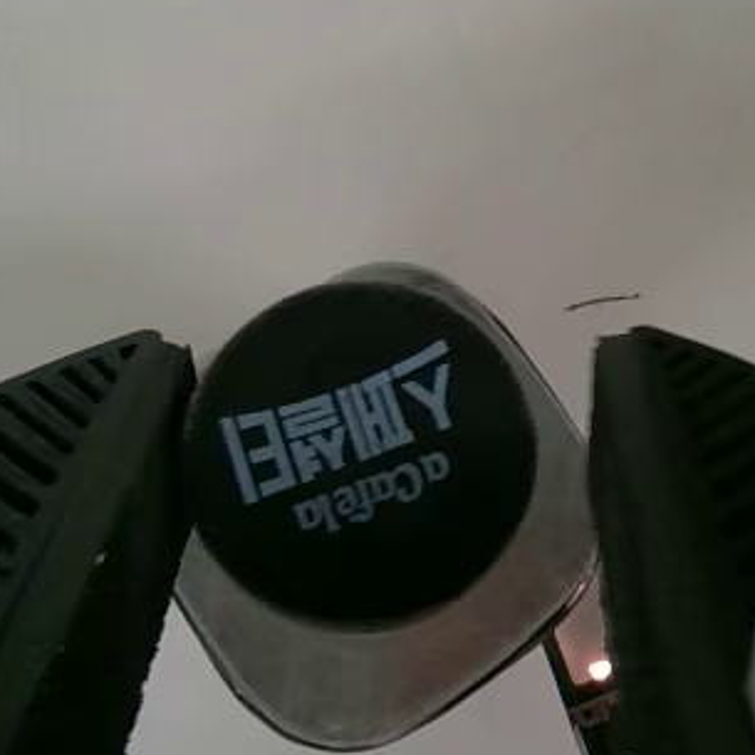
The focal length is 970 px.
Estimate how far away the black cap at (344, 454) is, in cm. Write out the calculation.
Actual size ≈ 3.8 cm
Endpoints: (191, 454), (535, 454)
Size in pixels = 535 − 191 = 344 px
Distance from the camera = focal length × actual size / size in pixels = 970 × 3.8 / 344 = 10.7 cm
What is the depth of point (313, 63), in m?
0.305
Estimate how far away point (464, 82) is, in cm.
30.6
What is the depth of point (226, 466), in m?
0.105
